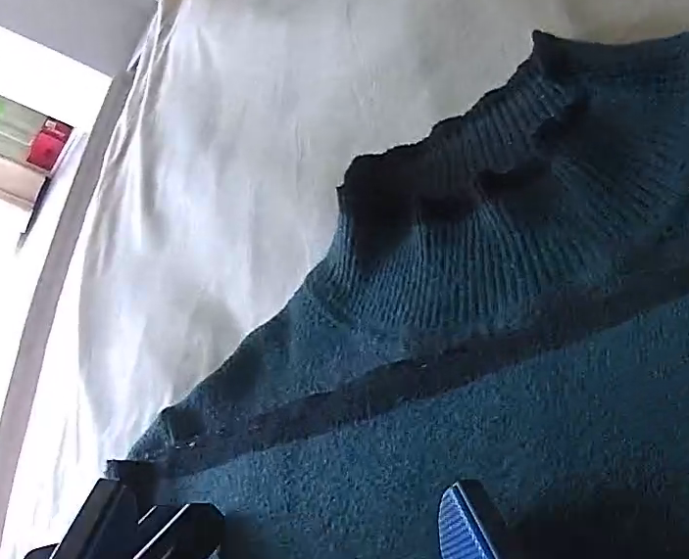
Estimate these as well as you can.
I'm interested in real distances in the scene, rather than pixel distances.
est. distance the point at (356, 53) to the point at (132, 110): 25 in
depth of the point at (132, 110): 34 in
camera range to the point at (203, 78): 23 in
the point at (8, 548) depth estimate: 21 in
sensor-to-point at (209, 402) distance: 11 in
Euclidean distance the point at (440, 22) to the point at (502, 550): 10 in
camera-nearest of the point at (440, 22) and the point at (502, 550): the point at (502, 550)
